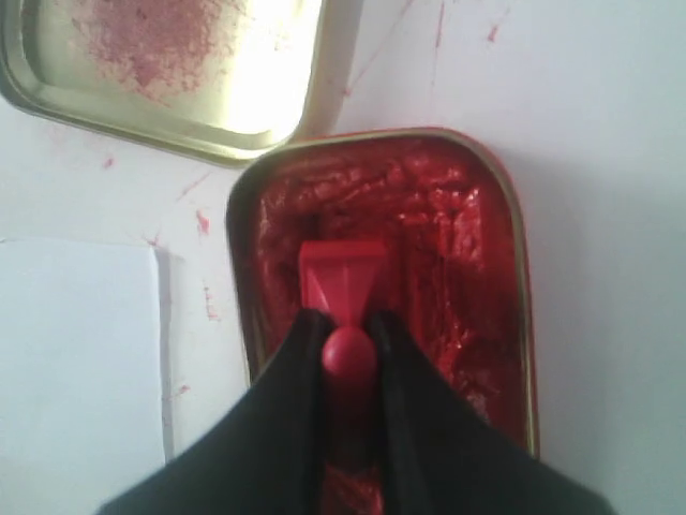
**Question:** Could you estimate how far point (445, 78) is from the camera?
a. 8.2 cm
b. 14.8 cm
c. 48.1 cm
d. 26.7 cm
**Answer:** b. 14.8 cm

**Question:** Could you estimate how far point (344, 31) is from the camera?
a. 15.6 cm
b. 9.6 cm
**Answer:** a. 15.6 cm

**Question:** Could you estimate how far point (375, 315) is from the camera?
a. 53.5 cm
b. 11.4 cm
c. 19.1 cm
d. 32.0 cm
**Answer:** b. 11.4 cm

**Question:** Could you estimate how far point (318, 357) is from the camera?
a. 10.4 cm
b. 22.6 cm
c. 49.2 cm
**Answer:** a. 10.4 cm

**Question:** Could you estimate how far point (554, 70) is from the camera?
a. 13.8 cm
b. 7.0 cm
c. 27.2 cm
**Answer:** a. 13.8 cm

